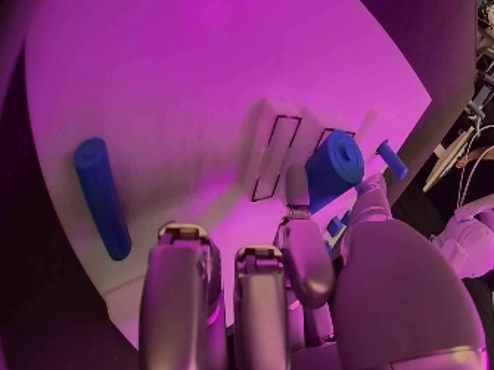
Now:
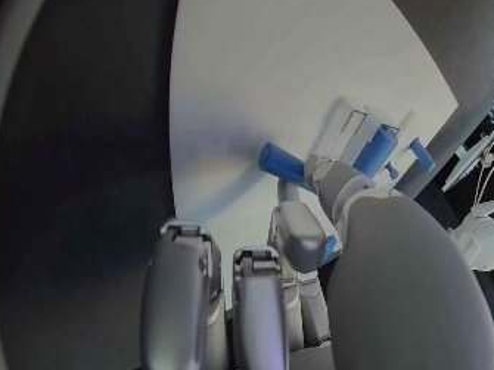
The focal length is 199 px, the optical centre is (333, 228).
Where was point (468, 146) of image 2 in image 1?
[446, 144]
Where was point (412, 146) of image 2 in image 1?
[379, 152]
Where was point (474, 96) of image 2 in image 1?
[449, 89]
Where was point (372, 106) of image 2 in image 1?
[315, 108]
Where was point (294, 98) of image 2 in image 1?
[189, 114]
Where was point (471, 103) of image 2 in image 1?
[446, 98]
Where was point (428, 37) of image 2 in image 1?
[383, 11]
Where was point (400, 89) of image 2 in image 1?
[352, 82]
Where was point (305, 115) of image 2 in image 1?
[214, 133]
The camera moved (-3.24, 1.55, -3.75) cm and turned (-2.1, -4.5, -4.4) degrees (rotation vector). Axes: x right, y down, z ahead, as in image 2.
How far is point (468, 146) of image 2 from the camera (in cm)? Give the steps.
In image 1: (446, 144)
Lens distortion: too large to triangulate
Depth by eye ≈ 141.2 cm
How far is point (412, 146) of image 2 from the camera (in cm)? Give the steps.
In image 1: (379, 152)
Lens distortion: too large to triangulate
Depth by eye ≈ 26.4 cm
